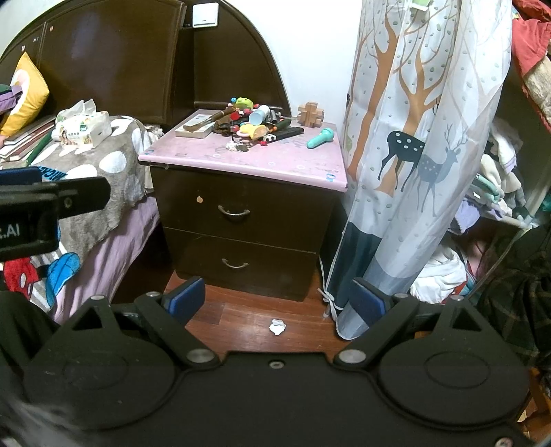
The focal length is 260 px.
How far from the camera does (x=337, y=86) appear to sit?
68.4 centimetres

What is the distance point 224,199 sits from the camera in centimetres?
54.3

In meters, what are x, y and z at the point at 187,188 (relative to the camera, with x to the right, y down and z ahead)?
(-0.200, -0.082, 0.536)

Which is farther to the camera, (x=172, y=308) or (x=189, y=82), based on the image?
(x=189, y=82)

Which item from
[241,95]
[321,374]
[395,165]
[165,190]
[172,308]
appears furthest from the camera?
[241,95]

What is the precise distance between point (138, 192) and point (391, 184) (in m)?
0.59

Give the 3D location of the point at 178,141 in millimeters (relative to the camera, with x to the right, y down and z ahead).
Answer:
(-246, -207, 573)

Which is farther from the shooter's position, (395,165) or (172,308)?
(395,165)

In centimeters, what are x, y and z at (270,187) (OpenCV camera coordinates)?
(-1.5, -7.6, 50.9)

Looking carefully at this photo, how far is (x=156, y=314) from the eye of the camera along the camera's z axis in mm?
72

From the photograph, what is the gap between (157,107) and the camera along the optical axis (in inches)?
23.62

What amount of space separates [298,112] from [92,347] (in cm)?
81.6

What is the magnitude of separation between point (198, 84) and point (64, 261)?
2.097 feet

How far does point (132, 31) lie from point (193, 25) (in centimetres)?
18.9

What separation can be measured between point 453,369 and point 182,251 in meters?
0.71

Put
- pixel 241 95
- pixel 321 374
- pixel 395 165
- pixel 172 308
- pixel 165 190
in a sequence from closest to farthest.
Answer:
pixel 321 374
pixel 172 308
pixel 395 165
pixel 165 190
pixel 241 95

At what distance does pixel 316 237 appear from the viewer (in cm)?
57.9

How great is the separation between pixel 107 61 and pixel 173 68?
257 mm

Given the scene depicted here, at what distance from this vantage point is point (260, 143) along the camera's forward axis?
58.6 centimetres

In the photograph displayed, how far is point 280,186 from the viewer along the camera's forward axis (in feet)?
1.66

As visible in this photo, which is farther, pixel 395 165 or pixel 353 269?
pixel 353 269

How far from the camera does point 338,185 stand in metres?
0.49

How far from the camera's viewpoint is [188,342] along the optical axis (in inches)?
2.37
